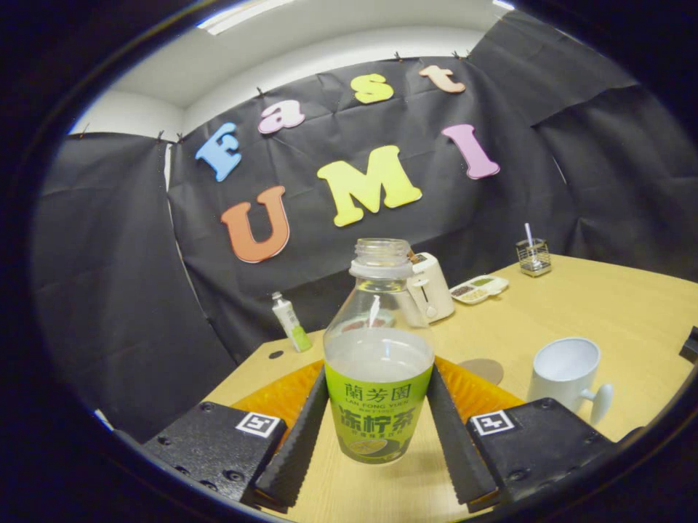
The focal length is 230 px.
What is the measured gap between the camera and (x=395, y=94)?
2.645 ft

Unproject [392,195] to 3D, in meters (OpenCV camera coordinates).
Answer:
(0.154, -0.281, 0.818)

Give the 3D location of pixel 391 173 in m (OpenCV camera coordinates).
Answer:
(0.153, -0.382, 0.820)

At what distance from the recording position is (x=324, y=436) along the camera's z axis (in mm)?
232

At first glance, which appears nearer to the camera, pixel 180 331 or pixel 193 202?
pixel 180 331

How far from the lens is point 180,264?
84.0cm

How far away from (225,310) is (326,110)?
1112 mm

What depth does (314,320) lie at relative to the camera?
851 millimetres

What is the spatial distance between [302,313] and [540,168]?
125.0 centimetres

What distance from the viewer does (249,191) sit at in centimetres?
89.6

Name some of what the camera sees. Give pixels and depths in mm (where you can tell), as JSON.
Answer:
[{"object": "bottle", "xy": [378, 362], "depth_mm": 93}, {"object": "white cup", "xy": [567, 372]}, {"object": "coaster", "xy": [482, 369], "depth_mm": 279}]

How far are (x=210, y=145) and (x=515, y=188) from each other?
4.818ft

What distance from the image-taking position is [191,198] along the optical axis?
0.889 meters

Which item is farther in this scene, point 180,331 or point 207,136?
point 207,136

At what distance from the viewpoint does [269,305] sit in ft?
2.863

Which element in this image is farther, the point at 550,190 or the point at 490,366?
the point at 550,190

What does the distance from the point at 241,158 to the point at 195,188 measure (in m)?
0.286

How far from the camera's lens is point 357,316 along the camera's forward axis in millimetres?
106
